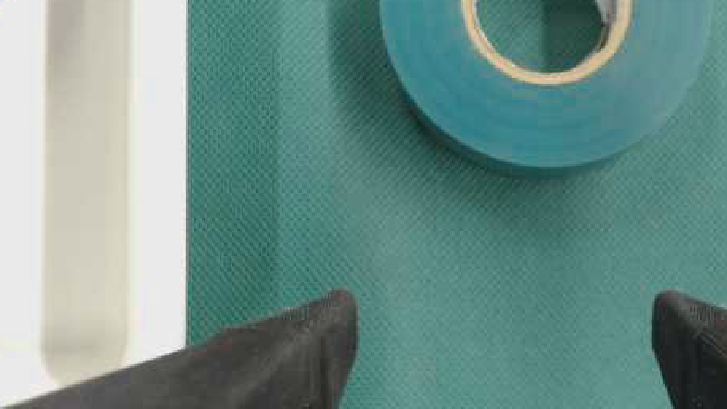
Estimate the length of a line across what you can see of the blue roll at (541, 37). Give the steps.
Real size ≈ 7.0 cm
Edge pixels: (385, 37), (707, 37)
Size in pixels = 707 - 385 = 322 px
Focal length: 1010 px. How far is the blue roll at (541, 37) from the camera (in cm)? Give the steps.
Distance from the camera = focal length * real size / size in pixels = 1010 * 7.0 / 322 = 22.0 cm
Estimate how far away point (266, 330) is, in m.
0.137
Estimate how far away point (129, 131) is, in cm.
19.2
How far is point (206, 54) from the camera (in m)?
0.232
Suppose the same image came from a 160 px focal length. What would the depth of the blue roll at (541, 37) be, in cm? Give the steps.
Distance from the camera = focal length * real size / size in pixels = 160 * 7.0 / 322 = 3.5 cm
